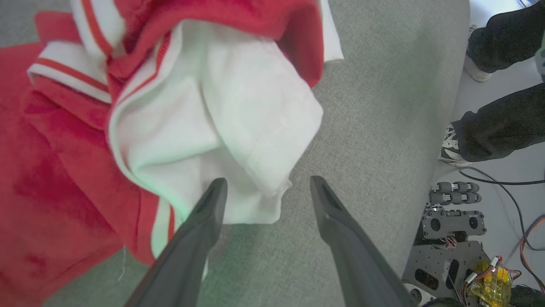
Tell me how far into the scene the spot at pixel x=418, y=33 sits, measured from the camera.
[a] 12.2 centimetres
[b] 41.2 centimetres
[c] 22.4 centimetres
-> [c]
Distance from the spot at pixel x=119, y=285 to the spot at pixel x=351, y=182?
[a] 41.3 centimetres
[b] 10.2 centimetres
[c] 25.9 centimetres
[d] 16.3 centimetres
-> [d]
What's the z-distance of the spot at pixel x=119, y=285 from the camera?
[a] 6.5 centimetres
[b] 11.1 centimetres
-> [b]
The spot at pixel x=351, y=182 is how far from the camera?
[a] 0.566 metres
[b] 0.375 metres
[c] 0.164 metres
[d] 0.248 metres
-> [c]
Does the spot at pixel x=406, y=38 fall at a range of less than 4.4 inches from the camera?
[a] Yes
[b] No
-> [b]
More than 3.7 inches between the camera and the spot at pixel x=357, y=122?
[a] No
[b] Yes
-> [b]
